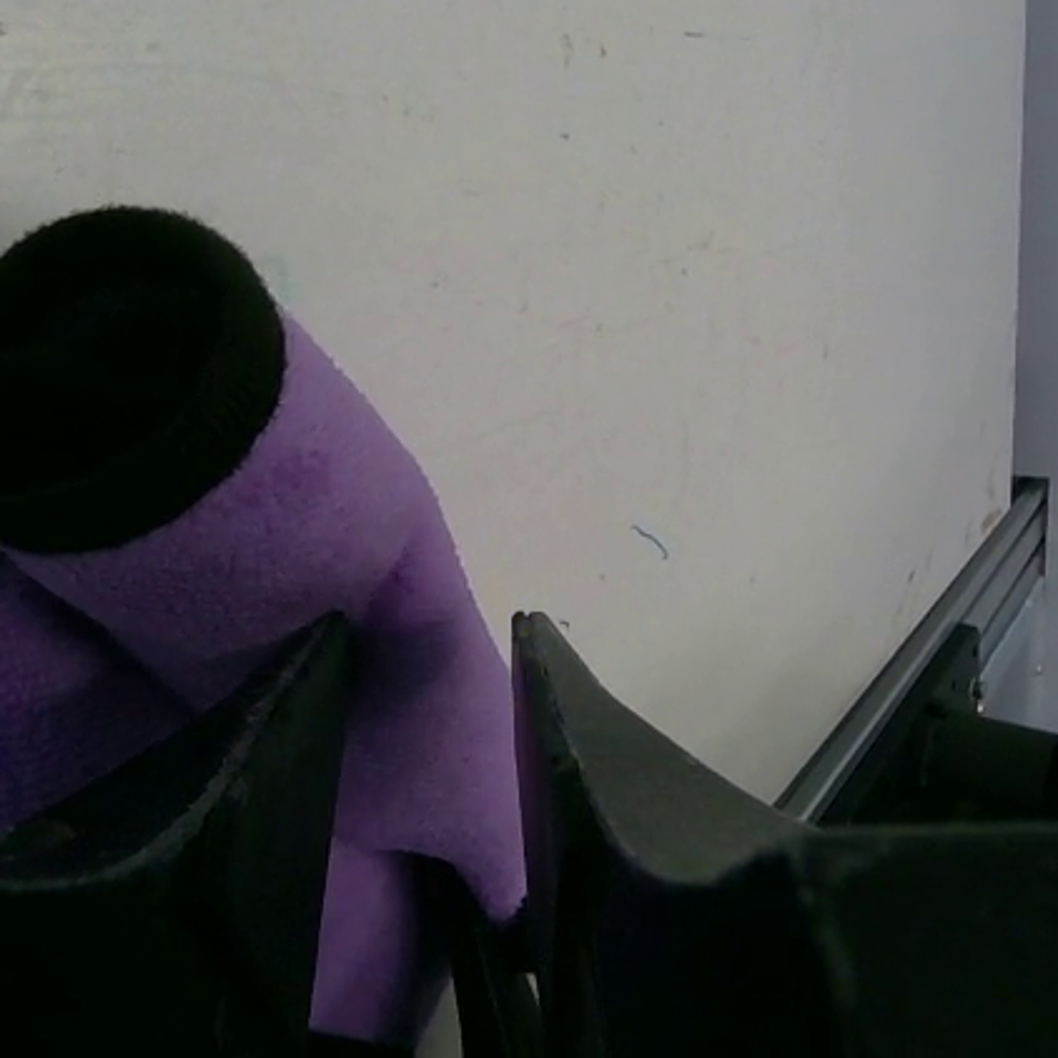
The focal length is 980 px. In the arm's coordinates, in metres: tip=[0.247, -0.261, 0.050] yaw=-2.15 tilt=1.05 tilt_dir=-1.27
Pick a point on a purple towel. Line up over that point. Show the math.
Purple towel: at (181, 480)
Spot straight below the gripper: (431, 625)
Gap right in the image ≈ -0.045 m
Gap up in the image ≈ 0.027 m
Image right, in the arm's axes = (cos(yaw), sin(yaw)) = (cos(-2.15), sin(-2.15)) = (-0.547, -0.837)
Image up, in the arm's axes = (-sin(yaw), cos(yaw)) = (0.837, -0.547)
Move = gap right × image right + gap up × image up = -0.045 × (-0.547, -0.837) + 0.027 × (0.837, -0.547) = (0.047, 0.023) m
Target = tip + move = (0.247, -0.261) + (0.047, 0.023) = (0.294, -0.238) m
Length of the move = √(0.047² + 0.023²) = 0.052 m
Lined up before the move (within 0.02 m)? 0.052 ≥ 0.02, so no
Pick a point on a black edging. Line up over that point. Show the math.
Black edging: at (121, 337)
Spot straight below the gripper: (431, 625)
Gap right in the image ≈ -0.045 m
Gap up in the image ≈ 0.043 m
Image right, in the arm's axes = (cos(yaw), sin(yaw)) = (cos(-2.15), sin(-2.15)) = (-0.547, -0.837)
Image up, in the arm's axes = (-sin(yaw), cos(yaw)) = (0.837, -0.547)
Move = gap right × image right + gap up × image up = -0.045 × (-0.547, -0.837) + 0.043 × (0.837, -0.547) = (0.061, 0.014) m
Target = tip + move = (0.247, -0.261) + (0.061, 0.014) = (0.308, -0.247) m
Length of the move = √(0.061² + 0.014²) = 0.063 m
Lined up before the move (within 0.02 m)? 0.063 ≥ 0.02, so no
